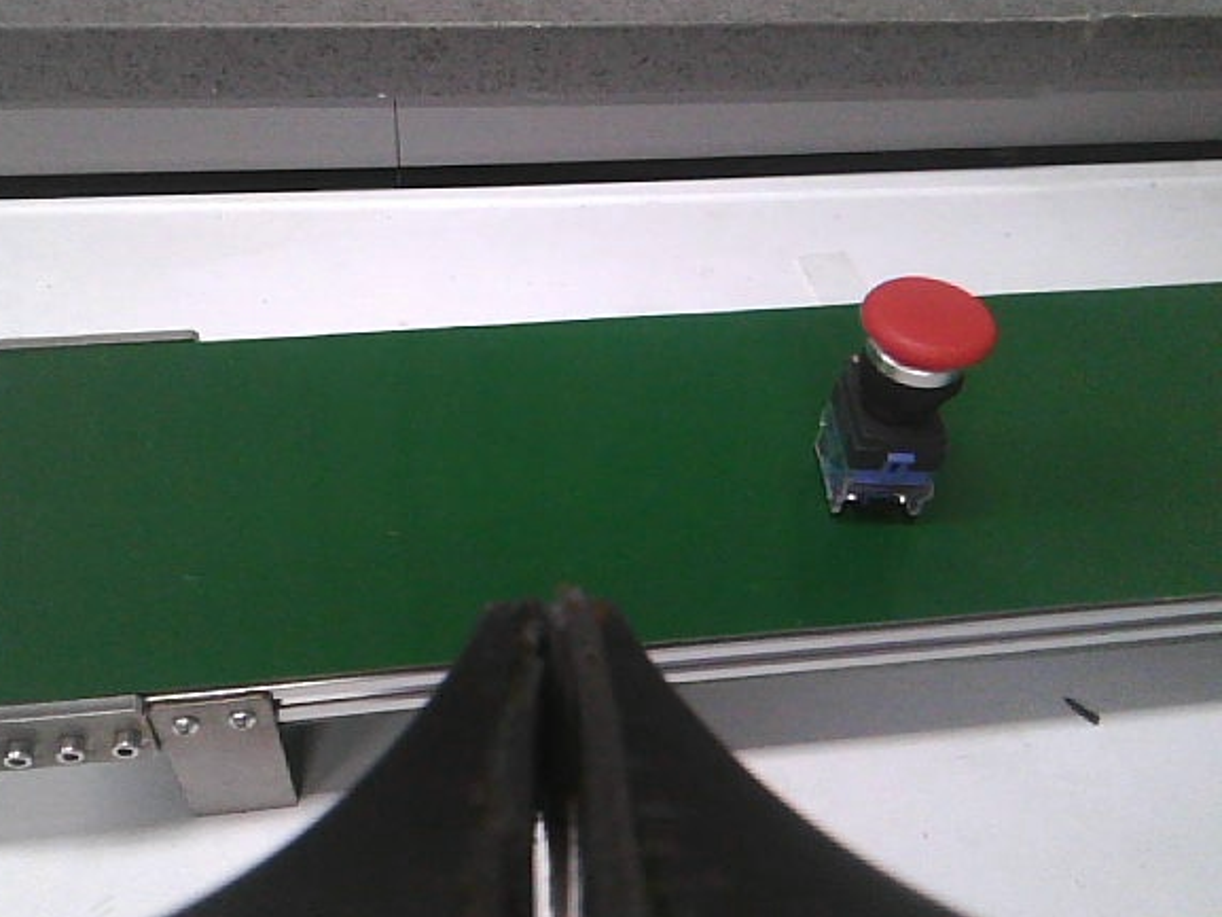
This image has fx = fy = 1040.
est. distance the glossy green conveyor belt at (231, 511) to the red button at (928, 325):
0.22m.
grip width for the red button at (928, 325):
0.04m.
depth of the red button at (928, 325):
0.30m.
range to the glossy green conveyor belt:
0.34m.
